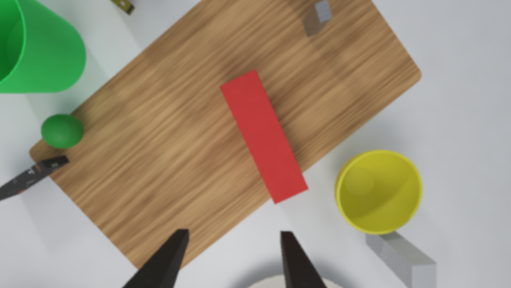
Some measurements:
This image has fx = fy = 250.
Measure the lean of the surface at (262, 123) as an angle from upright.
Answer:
90°
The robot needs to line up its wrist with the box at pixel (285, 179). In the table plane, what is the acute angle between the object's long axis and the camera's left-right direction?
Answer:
65°
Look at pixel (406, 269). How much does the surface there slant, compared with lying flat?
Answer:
90°
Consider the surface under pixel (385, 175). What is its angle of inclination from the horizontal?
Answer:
50°
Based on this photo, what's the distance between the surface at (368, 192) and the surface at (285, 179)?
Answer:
12.8cm
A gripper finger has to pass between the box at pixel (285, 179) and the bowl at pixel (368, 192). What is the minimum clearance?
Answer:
3.0cm
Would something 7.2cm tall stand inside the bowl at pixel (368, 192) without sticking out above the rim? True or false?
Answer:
False
